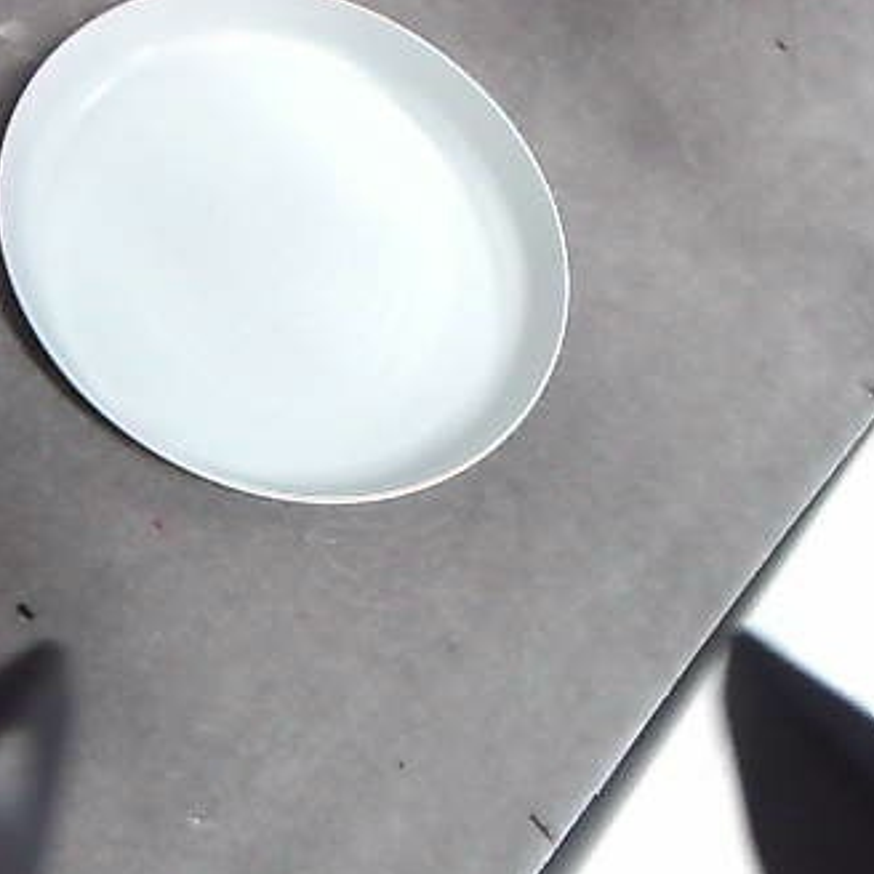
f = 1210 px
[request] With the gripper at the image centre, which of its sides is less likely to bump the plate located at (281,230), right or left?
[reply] Right.
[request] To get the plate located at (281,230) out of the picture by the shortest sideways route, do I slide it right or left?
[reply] Left.
